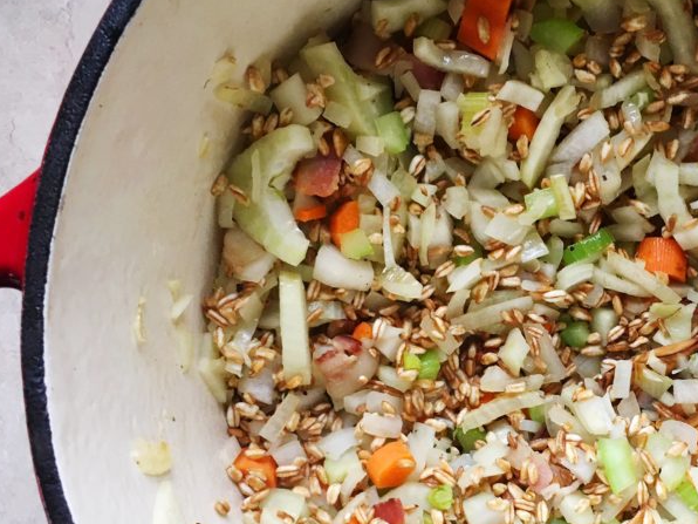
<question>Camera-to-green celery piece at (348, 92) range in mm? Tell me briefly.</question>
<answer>404 mm or so.</answer>
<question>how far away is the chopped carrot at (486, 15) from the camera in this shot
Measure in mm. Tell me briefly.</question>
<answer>404 mm, roughly.</answer>
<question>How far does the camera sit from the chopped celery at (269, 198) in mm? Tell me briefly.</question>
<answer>401 mm, roughly.</answer>
